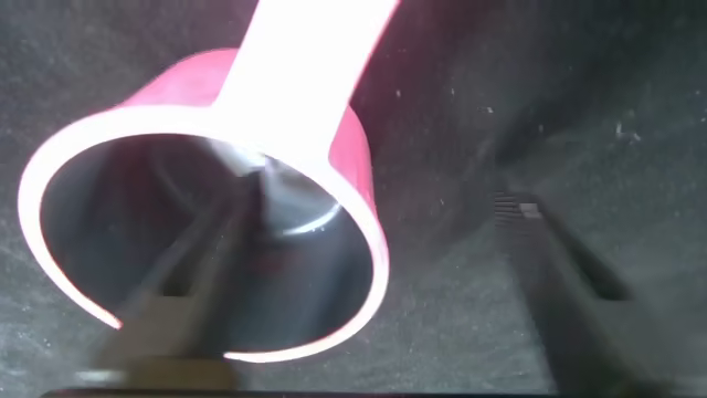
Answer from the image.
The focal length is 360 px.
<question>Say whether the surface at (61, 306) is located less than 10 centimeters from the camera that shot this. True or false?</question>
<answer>false</answer>
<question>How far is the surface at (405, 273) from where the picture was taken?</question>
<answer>I'd estimate 17.1 centimeters.</answer>
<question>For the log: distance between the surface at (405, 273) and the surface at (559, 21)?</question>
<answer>That's roughly 11.5 centimeters.</answer>
